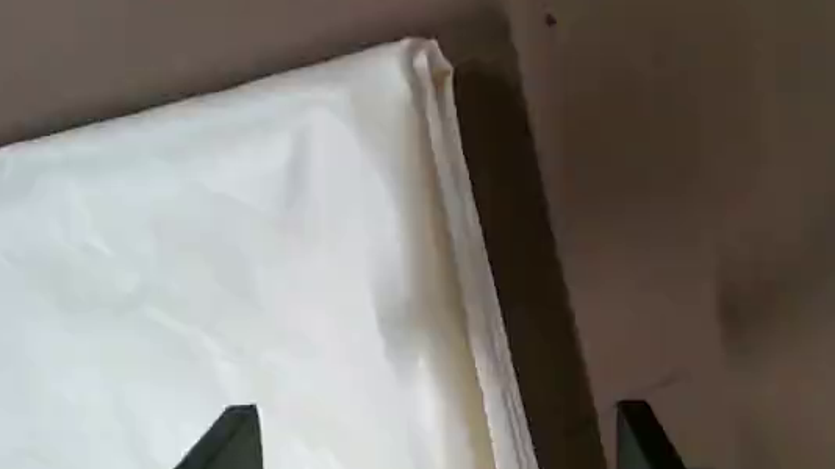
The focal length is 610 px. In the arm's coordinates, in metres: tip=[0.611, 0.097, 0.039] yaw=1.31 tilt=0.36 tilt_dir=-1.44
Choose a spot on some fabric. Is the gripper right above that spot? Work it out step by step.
Fabric: pixel (265, 243)
Where the gripper would land: (475, 361)
Gap right in the image ≈ -0.074 m
Gap up in the image ≈ 0.027 m
Image right, in the arm's axes = (cos(yaw), sin(yaw)) = (cos(1.31), sin(1.31)) = (0.258, 0.966)
Image up, in the arm's axes = (-sin(yaw), cos(yaw)) = (-0.966, 0.258)
Move = gap right · image right + gap up · image up = -0.074 · (0.258, 0.966) + 0.027 · (-0.966, 0.258) = (-0.045, -0.065) m
New position = tip + move = (0.611, 0.097) + (-0.045, -0.065) = (0.566, 0.032) m
Distance to move = √((-0.045)² + (-0.065)²) = 0.079 m
Lined up (within 0.02 m)? 0.079 ≥ 0.02, so no
